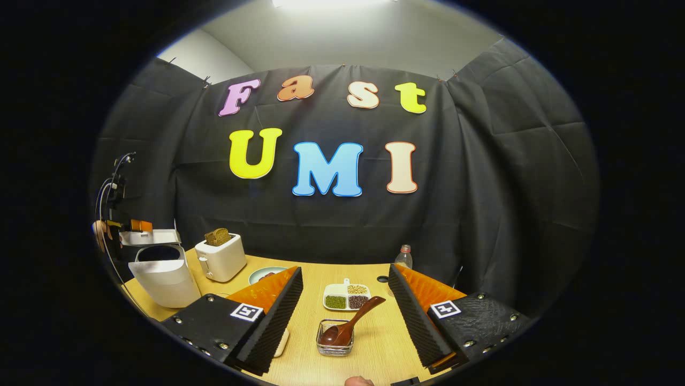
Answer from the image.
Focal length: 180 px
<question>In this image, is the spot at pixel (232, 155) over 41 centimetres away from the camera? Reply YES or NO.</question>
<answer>YES</answer>
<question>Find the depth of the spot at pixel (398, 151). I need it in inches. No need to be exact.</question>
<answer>Looking through the camera, the spot at pixel (398, 151) is about 33 inches away.</answer>
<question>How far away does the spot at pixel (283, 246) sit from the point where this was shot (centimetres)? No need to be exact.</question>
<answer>The spot at pixel (283, 246) is at a depth of 85 centimetres.</answer>
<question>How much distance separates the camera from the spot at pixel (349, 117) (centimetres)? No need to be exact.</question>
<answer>Relative to the camera, the spot at pixel (349, 117) sits at a depth of 86 centimetres.</answer>
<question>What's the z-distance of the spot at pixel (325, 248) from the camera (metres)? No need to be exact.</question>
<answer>Along the camera's viewing axis, the spot at pixel (325, 248) is 0.85 metres out.</answer>
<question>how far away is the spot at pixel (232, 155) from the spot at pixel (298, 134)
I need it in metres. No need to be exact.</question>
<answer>The vector from the spot at pixel (298, 134) to the spot at pixel (232, 155) has a length of 0.41 metres.</answer>
